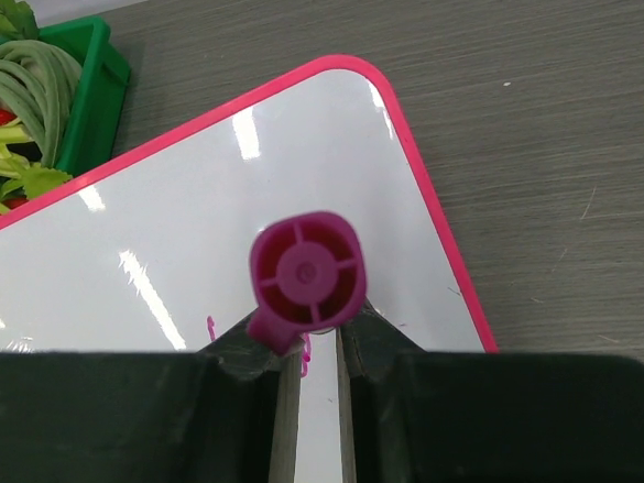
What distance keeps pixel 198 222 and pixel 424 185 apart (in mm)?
102

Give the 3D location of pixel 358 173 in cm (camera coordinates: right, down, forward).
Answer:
(1.6, -2.9, 18.6)

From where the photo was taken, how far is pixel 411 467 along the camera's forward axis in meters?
0.037

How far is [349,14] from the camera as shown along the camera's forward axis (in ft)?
1.372

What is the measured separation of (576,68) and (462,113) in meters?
0.094

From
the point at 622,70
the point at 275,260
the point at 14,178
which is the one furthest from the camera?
the point at 14,178

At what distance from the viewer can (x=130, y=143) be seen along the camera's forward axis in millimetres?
444

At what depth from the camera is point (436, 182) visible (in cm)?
34.0

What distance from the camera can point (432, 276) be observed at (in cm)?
19.4

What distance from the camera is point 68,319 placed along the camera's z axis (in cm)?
21.2

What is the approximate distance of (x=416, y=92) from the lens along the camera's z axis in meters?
0.370

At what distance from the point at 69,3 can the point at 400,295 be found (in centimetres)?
62.0

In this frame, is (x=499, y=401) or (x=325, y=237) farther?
(x=325, y=237)

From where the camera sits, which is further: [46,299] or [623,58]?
[623,58]

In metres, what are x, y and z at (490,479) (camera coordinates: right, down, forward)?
(0.011, 0.016, 0.029)

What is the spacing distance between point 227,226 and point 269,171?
31 mm

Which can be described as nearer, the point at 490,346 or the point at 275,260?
the point at 275,260

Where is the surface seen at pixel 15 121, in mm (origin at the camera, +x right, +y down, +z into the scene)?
(-271, -106, 379)

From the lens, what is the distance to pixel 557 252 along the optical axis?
11.75 inches

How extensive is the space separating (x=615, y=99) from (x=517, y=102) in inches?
2.73

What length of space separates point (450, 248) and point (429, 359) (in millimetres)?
164

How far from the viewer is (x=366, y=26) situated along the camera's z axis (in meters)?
0.408

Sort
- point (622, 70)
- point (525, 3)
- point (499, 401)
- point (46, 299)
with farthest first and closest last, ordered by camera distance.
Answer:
1. point (525, 3)
2. point (622, 70)
3. point (46, 299)
4. point (499, 401)
